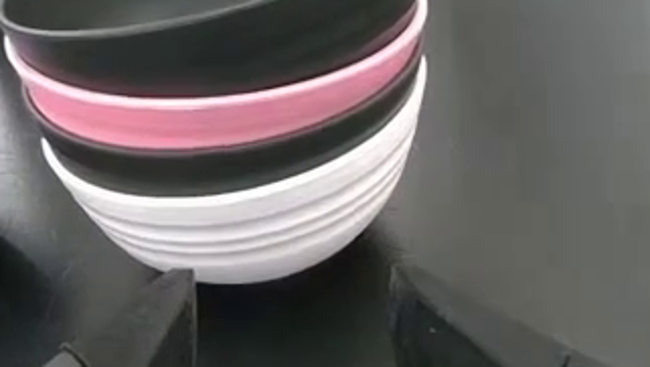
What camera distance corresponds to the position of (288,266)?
9.01 inches

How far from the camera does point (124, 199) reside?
0.200 meters

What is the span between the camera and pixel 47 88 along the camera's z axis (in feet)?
0.605

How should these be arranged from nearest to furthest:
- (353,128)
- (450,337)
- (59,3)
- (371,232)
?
(450,337) < (353,128) < (59,3) < (371,232)

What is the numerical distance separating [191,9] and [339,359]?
0.166m

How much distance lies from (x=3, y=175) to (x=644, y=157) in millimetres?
335

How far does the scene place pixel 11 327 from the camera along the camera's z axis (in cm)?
26.8

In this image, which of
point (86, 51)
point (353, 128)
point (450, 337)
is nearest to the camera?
point (450, 337)

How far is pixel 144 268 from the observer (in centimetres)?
28.8

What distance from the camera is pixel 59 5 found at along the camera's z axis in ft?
0.819

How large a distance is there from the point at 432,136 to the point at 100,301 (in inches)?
7.20

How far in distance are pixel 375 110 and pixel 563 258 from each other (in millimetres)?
112

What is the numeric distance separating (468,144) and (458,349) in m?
0.260

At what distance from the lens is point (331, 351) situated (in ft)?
0.799

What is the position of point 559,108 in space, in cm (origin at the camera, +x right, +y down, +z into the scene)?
(11.7, -3.8, 35.1)

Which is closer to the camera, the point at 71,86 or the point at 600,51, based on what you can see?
the point at 71,86

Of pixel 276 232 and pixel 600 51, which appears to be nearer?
pixel 276 232

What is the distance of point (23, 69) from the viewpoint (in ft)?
0.629

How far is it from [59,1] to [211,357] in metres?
0.154

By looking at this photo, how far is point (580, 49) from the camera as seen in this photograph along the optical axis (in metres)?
0.396

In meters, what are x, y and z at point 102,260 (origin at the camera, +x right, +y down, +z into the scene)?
(-0.105, 0.036, 0.296)

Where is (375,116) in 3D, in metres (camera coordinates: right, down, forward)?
(0.015, -0.021, 0.207)

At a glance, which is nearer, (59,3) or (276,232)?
(276,232)
